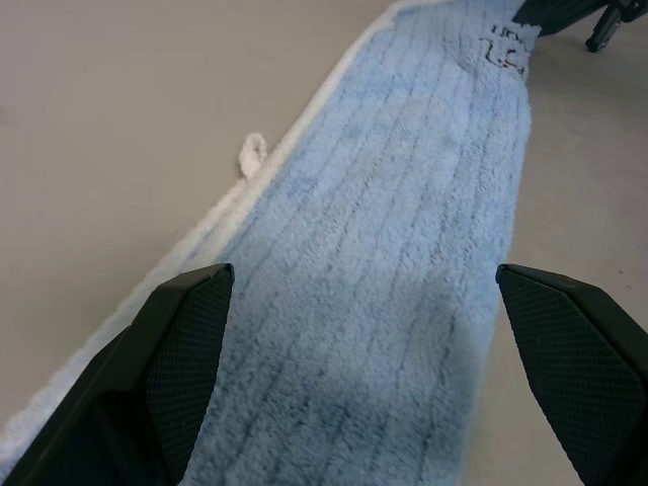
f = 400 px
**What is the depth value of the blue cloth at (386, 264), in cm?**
13.1 cm

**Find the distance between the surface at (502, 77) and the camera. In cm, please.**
21.4 cm

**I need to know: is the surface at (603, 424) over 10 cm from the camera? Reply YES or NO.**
NO

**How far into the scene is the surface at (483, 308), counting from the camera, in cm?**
12.6 cm

